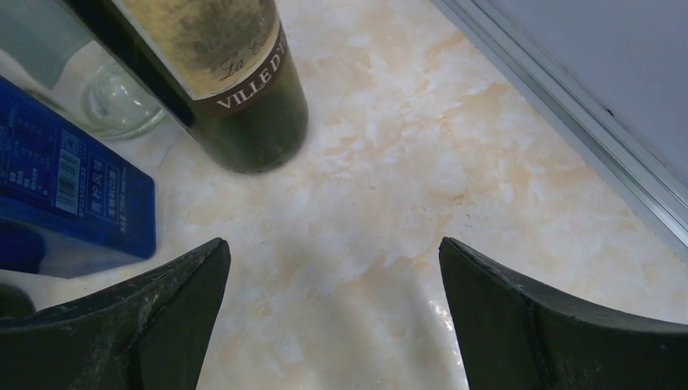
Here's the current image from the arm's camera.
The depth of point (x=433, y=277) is 19.7 centimetres.
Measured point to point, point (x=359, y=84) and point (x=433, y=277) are 14.2 centimetres apart.
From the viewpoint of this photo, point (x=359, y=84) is 24.9 centimetres away.
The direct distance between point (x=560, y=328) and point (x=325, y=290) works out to 14.4 centimetres.
